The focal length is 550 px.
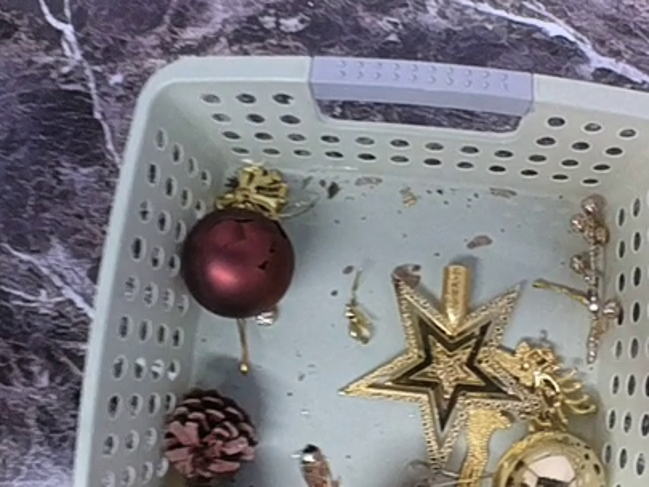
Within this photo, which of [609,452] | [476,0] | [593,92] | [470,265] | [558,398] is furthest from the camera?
[476,0]

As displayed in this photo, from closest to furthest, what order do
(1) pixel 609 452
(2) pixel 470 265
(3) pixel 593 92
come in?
(3) pixel 593 92, (1) pixel 609 452, (2) pixel 470 265

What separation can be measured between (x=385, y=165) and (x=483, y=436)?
5.09 inches

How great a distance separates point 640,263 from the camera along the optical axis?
7.86 inches

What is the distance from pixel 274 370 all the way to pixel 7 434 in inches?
6.39

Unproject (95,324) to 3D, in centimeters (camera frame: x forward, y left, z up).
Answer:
(17.8, 8.0, -2.8)

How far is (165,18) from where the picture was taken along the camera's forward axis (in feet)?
1.011

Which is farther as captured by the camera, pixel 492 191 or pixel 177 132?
pixel 492 191

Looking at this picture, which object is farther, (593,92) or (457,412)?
(457,412)

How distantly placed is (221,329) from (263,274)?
52 mm

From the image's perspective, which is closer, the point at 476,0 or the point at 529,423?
the point at 529,423

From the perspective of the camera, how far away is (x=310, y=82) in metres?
0.190

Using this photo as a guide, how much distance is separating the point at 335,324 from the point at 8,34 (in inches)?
12.06

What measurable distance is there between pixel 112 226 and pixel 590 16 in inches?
10.83

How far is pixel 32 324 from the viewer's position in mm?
272

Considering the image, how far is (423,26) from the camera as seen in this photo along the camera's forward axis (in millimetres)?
284

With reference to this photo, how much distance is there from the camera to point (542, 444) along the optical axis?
200 mm

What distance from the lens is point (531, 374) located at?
0.227 m

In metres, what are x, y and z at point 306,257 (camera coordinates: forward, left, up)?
(0.258, 0.008, -0.006)

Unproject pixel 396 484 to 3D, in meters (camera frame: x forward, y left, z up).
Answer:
(0.228, -0.033, -0.108)

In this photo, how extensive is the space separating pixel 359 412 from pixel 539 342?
0.288 feet

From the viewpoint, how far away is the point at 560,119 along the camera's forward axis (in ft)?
0.611

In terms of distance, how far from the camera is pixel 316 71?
189 mm
